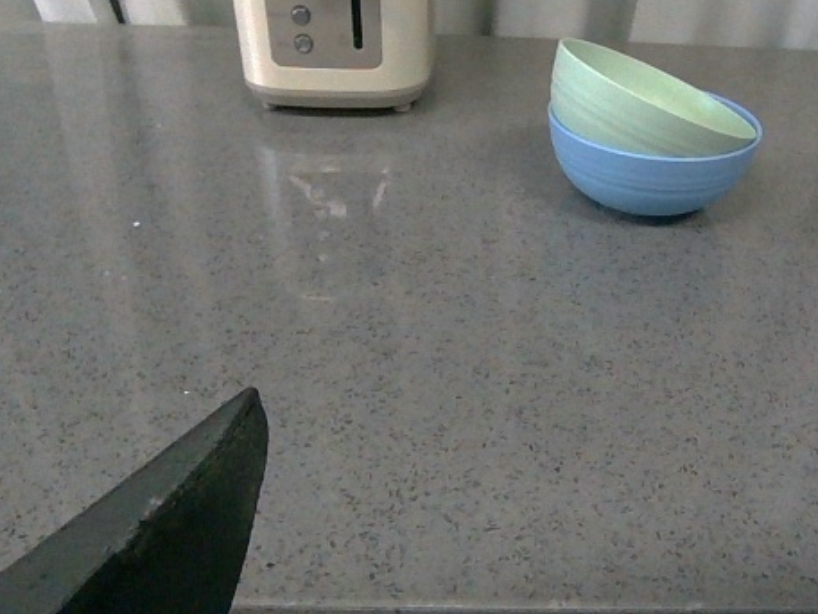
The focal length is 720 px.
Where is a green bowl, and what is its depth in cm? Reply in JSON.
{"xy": [612, 97], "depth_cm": 39.9}
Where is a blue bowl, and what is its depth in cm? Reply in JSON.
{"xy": [637, 184], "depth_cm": 41.4}
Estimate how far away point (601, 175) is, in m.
0.414
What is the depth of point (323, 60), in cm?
54.1
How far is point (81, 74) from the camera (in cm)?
66.1
